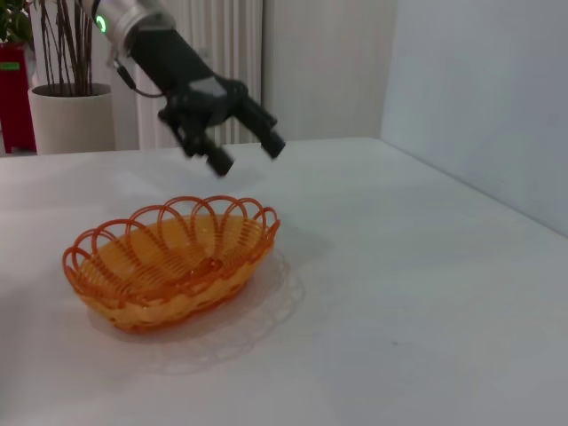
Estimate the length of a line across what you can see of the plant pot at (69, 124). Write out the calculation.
True span ~ 31.8 cm
Edges: (33, 120), (111, 116)
Apparent span = sqrt((111 - 33)**2 + (120 - 116)**2) = 78 px
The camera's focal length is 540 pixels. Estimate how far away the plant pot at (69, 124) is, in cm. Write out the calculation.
Distance = focal length * true span / apparent span = 540 * 31.8 / 78 = 220.2 cm
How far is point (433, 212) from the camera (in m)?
0.560
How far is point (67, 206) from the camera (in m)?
0.541
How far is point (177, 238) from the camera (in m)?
0.445
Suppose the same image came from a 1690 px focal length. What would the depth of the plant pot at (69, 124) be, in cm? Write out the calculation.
Distance = focal length * true span / apparent span = 1690 * 31.8 / 78 = 689.0 cm
